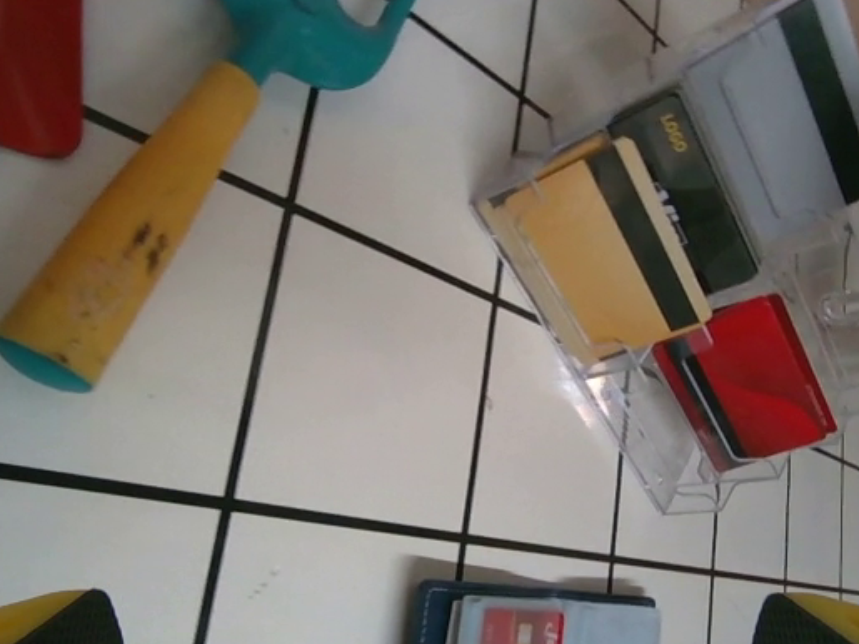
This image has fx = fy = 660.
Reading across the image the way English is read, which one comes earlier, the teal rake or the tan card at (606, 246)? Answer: the teal rake
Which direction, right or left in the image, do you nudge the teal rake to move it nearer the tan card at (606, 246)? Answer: right
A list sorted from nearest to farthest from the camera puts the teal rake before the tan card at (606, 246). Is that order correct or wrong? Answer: correct
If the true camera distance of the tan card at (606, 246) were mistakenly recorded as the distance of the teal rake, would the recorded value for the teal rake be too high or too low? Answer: too high
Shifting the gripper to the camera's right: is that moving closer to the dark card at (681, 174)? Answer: yes
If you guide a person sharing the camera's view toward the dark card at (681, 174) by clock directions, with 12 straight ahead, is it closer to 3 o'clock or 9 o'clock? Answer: 3 o'clock
